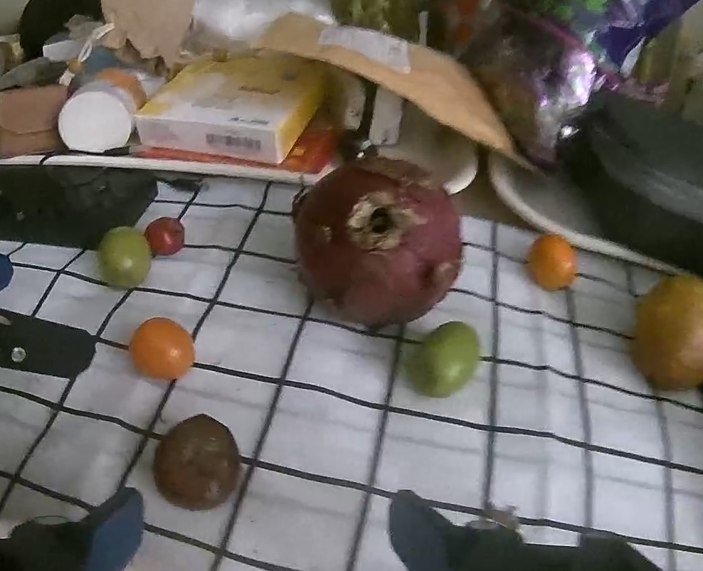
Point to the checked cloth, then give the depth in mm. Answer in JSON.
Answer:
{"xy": [346, 402], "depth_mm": 220}

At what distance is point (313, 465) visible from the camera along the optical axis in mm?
197

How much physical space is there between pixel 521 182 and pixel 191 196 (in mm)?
214

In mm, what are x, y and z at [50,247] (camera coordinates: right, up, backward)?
(-177, 28, -281)

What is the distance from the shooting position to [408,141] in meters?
0.376

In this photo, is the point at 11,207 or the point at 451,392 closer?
the point at 451,392

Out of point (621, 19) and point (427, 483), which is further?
point (621, 19)

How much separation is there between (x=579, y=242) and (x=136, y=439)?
26.2 centimetres

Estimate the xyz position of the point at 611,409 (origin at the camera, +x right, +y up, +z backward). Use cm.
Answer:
(12.6, -5.4, -22.8)

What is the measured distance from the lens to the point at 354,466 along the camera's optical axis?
198mm

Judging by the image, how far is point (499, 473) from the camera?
0.657 feet

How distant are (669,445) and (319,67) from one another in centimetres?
33.7

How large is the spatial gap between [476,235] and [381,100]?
0.117 meters

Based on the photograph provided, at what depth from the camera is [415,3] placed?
396mm

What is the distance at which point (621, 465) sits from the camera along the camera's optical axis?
206 mm

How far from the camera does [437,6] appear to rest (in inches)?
26.31

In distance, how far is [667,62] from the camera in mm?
370

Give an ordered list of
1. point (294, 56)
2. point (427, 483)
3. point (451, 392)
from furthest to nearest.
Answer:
point (294, 56) → point (451, 392) → point (427, 483)
